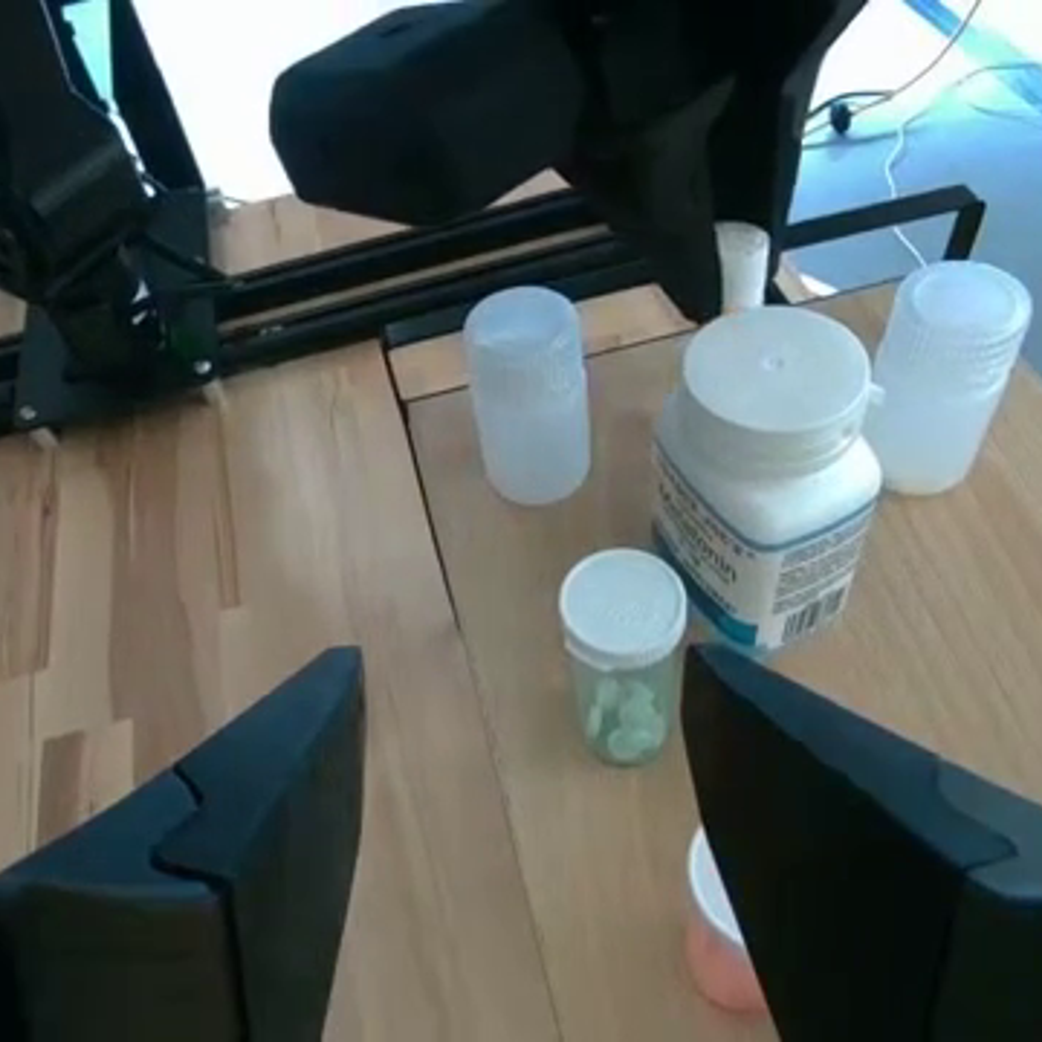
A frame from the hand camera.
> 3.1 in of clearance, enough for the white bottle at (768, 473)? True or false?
True
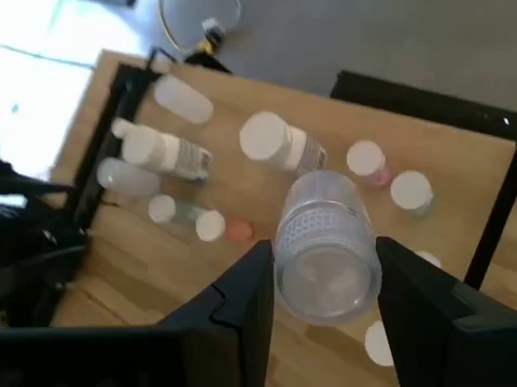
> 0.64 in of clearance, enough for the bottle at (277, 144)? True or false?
False
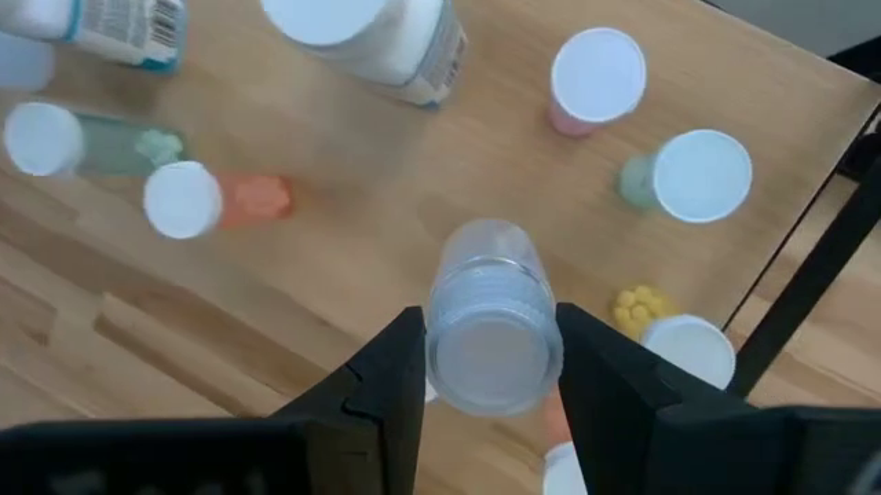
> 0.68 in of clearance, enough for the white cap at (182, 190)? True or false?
False
